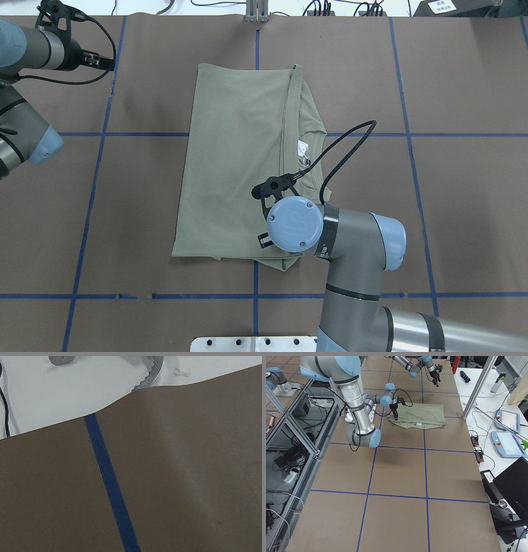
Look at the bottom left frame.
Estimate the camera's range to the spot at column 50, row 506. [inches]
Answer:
11.9 inches
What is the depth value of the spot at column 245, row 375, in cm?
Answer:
36.0 centimeters
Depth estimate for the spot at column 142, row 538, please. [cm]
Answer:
27.7 centimeters
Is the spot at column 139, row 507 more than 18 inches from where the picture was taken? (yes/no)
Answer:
No
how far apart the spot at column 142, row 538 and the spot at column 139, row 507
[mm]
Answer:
25 millimeters
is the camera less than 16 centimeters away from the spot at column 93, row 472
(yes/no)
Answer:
No
